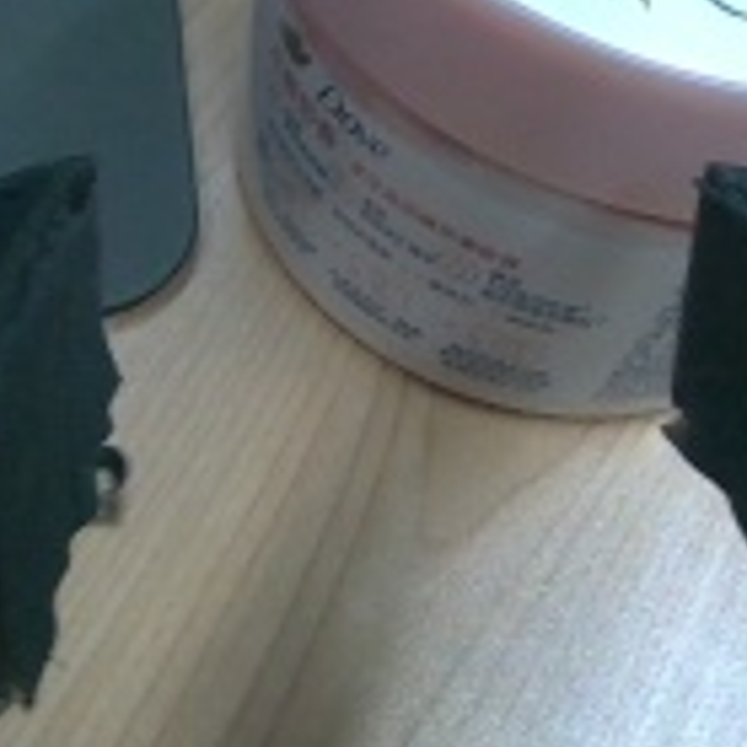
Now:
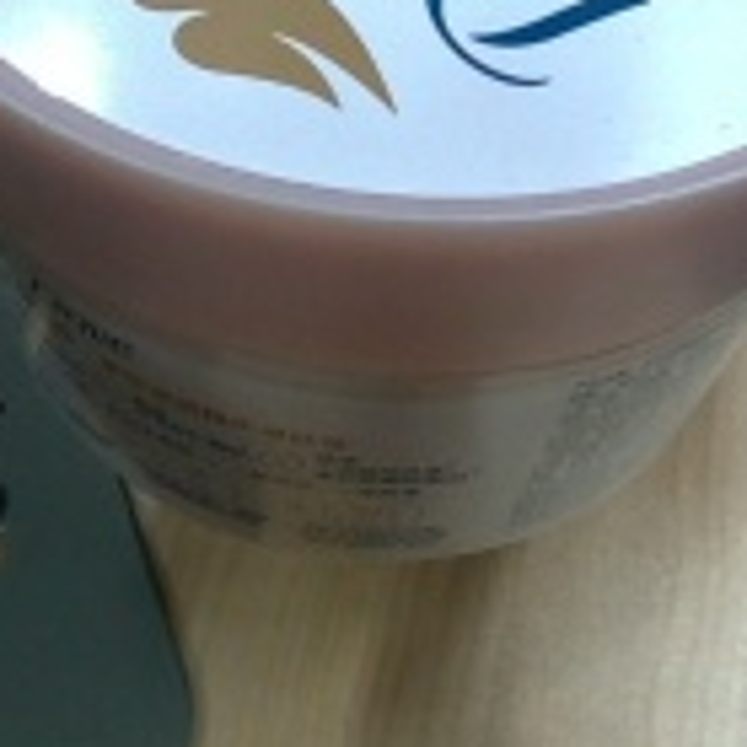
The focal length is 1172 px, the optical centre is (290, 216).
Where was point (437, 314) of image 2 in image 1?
moved
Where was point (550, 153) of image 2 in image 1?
moved
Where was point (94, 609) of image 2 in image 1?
[128, 144]
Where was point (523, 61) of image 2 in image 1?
moved
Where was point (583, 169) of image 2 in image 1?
moved
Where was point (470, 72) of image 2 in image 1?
moved
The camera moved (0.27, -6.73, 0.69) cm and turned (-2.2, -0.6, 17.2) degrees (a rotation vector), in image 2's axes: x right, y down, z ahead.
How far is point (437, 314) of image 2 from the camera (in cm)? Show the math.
Match in image 1: it moved, so can't triangulate
Depth by eye ~ 7.2 cm
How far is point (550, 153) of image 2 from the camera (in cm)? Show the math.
Match in image 1: it moved, so can't triangulate
Depth by eye ~ 6.8 cm
